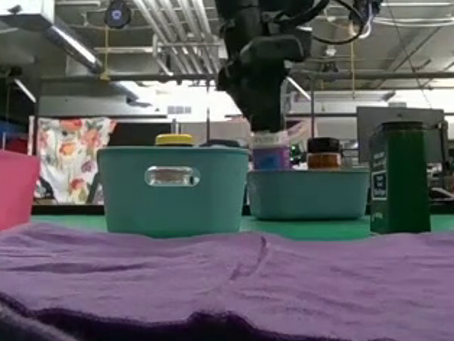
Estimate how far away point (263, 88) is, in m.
0.57
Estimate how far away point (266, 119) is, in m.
0.57
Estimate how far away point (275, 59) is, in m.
0.51
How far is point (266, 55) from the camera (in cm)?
50.8
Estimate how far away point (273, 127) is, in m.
0.58
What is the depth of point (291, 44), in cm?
51.7
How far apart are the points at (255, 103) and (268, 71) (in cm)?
4.2
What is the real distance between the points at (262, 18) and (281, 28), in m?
0.03
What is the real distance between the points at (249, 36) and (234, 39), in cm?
1.8
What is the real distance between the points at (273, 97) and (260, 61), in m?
0.07
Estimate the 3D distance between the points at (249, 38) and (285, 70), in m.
0.06
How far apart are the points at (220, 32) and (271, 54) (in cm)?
11.9
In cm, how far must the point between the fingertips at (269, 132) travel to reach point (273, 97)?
5.1
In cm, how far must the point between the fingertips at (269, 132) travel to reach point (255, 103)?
5.3
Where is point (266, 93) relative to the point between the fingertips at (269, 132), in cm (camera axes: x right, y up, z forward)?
-0.5, 4.6, -3.2
